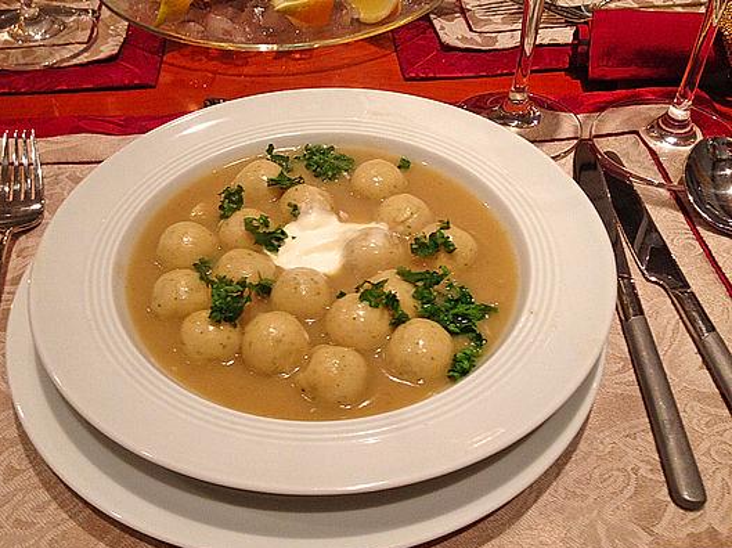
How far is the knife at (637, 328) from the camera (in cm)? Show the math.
Edges: (575, 145), (693, 511)
Physical size across the line of sight ~ 15.7 cm
Size in pixels = sqrt((693 - 575)**2 + (511 - 145)**2) = 385 px
Focal length ~ 990 px
Depth = focal length * physical size / size in pixels = 990 * 15.7 / 385 = 40.4 cm
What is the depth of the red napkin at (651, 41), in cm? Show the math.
Edges: (588, 30), (699, 30)
Physical size across the line of sight ~ 6.6 cm
Size in pixels = 699 - 588 = 111 px
Depth = focal length * physical size / size in pixels = 990 * 6.6 / 111 = 58.9 cm
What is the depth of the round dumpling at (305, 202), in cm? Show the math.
Edges: (279, 207), (330, 195)
Physical size across the line of sight ~ 2.5 cm
Size in pixels = sqrt((330 - 279)**2 + (207 - 195)**2) = 52 px
Depth = focal length * physical size / size in pixels = 990 * 2.5 / 52 = 47.6 cm
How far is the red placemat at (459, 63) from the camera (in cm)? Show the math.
Edges: (394, 52), (572, 44)
Physical size across the line of sight ~ 11.3 cm
Size in pixels = sqrt((572 - 394)**2 + (52 - 44)**2) = 178 px
Depth = focal length * physical size / size in pixels = 990 * 11.3 / 178 = 62.8 cm
